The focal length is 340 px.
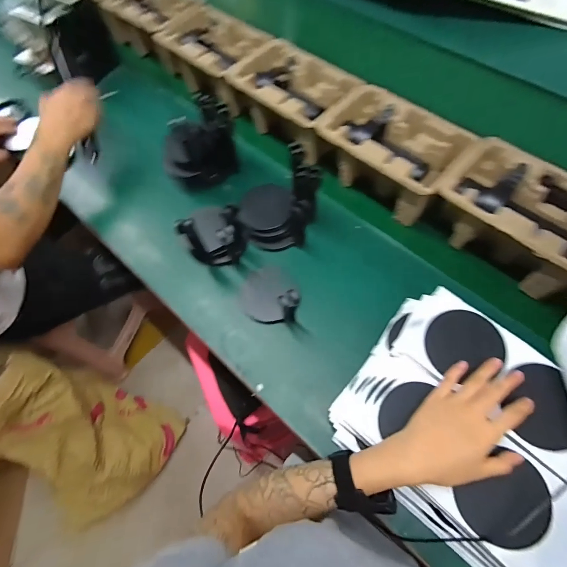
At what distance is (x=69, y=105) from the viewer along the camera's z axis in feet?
1.984

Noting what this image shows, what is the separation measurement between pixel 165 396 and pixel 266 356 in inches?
35.05

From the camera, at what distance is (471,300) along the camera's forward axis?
0.528 meters

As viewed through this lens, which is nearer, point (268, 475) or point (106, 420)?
point (268, 475)

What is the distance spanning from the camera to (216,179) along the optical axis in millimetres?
690

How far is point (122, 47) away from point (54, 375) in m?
0.823

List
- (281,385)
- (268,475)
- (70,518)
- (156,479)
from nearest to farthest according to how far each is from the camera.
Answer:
(268,475), (281,385), (70,518), (156,479)

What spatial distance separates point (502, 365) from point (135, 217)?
72.4 centimetres

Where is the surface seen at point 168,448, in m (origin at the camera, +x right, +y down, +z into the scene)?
(-0.375, 0.536, 1.074)

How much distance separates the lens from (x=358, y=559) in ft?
0.897

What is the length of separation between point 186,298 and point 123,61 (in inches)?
26.28

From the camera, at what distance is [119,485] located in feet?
3.209

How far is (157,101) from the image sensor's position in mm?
842

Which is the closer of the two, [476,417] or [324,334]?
[476,417]

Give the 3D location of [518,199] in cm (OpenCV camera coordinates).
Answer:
(34.7, -12.3, 52.3)

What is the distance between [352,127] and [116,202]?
0.520 meters

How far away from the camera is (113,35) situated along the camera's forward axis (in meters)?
0.852

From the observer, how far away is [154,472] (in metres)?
1.046

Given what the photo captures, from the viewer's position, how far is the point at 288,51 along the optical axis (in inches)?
26.73

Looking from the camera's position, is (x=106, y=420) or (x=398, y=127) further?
(x=106, y=420)

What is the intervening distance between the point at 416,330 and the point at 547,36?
42.34 inches

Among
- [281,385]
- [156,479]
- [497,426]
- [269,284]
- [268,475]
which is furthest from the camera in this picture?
[156,479]

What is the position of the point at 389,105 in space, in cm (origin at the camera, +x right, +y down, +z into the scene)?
(18.2, -30.6, 60.8)
